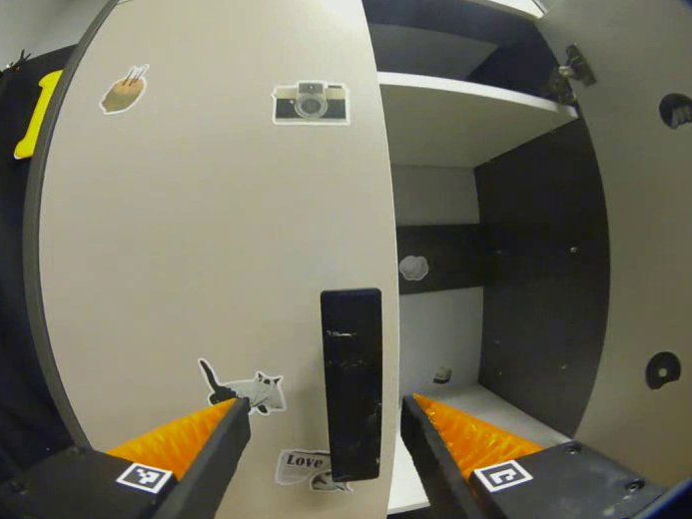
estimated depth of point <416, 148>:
41.5 cm.
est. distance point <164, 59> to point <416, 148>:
34.3 cm.
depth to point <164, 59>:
16.4 cm.
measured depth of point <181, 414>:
17.1 cm.
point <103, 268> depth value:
16.2 cm.
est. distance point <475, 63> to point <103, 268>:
56.6 cm.
